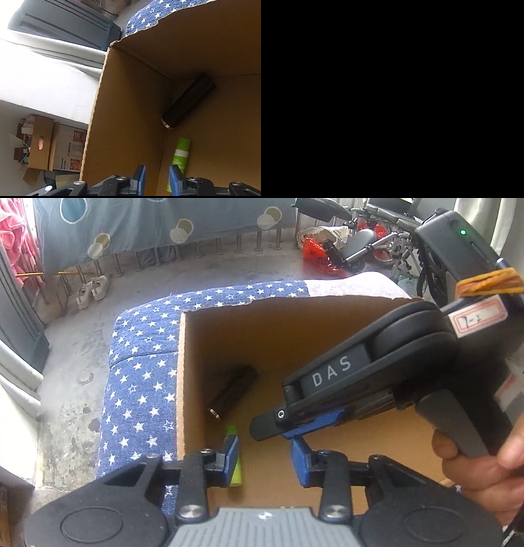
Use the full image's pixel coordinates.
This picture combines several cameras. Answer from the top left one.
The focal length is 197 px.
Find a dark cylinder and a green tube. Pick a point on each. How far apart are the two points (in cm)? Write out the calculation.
Dark cylinder: at (188, 101), depth ~ 24.4 cm
Green tube: at (181, 156), depth ~ 23.9 cm
Offset across the image ~ 6.9 cm
Depth offset = 24.4 - 23.9 = 0.5 cm
Straight-line distance = sqrt(offset across the image**2 + depth offset**2) = sqrt(6.9**2 + 0.5**2) = 6.9 cm
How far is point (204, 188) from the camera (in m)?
0.09
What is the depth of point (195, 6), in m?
0.14
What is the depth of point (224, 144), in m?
0.22
